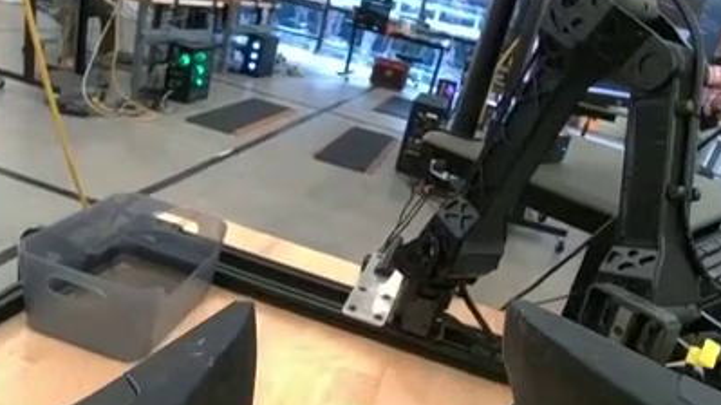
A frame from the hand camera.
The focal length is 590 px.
I want to know how far pixel (698, 299) is from the camera. (in m)
0.461 m

Would pixel (64, 199) be more than 4 m from the camera in this shot?
no

When you look at this picture and think about how far things are from the camera, which would you say is nearer, pixel (644, 337) or pixel (642, 270)?
pixel (644, 337)

What's the depth of pixel (282, 302) in this frame? (in m)
0.671 m

Q: distance between pixel (64, 199) and pixel (465, 389)? (in m)
2.658 m

